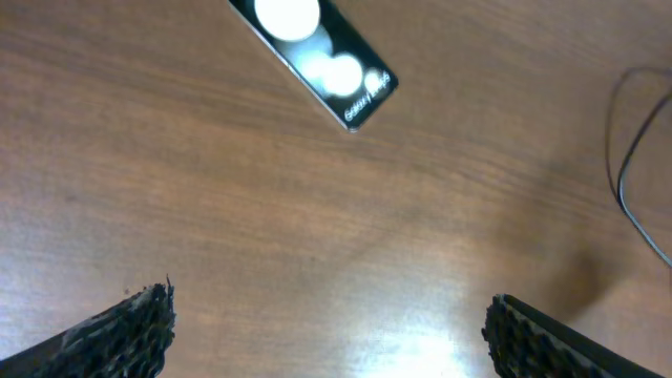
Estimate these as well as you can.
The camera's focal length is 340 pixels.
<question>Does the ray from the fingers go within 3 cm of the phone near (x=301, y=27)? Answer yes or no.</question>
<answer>no</answer>
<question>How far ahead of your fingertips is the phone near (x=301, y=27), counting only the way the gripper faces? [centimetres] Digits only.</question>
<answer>25.9</answer>
